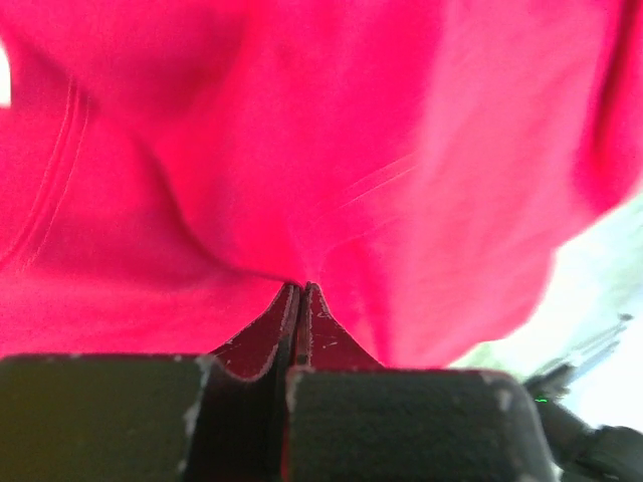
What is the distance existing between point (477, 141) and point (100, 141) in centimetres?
19.4

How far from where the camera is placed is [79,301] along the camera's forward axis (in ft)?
0.47

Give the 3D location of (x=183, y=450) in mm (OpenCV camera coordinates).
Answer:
(-11, 17, 32)

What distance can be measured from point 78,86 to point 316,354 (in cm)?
10.7

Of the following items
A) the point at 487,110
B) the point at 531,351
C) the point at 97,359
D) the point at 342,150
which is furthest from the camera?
the point at 531,351

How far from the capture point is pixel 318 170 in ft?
0.51

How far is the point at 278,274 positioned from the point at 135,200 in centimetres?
6.4

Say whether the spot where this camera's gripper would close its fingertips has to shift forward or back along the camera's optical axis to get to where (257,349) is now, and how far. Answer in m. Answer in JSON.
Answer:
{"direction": "back", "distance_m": 0.067}

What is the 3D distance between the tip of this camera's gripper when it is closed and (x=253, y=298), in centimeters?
4.5

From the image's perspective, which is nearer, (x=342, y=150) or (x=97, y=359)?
(x=97, y=359)

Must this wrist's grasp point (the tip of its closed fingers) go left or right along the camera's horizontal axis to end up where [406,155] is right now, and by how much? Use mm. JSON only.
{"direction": "right", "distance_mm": 42}

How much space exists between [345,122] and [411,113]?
2.8 cm

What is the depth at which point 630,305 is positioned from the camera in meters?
0.61

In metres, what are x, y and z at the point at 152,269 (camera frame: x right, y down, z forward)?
(-0.066, 0.010, 0.153)

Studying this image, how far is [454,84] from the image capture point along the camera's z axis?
189mm

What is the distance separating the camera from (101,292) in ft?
0.48

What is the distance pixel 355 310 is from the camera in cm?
22.4

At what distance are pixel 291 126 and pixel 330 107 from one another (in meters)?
0.02

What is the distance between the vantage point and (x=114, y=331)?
0.512 ft

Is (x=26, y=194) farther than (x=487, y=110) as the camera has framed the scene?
No

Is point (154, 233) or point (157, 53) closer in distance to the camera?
point (157, 53)

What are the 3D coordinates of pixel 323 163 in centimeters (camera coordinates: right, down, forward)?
(0.1, -3.2, 15.6)

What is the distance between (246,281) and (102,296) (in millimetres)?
58

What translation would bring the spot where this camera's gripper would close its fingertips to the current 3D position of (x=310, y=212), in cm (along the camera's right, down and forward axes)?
(0.2, -3.1, 1.6)

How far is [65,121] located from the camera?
0.390 feet

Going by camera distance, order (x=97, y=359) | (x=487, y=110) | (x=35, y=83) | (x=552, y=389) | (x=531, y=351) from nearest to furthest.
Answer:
(x=97, y=359), (x=35, y=83), (x=487, y=110), (x=531, y=351), (x=552, y=389)

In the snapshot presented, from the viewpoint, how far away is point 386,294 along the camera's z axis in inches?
8.67
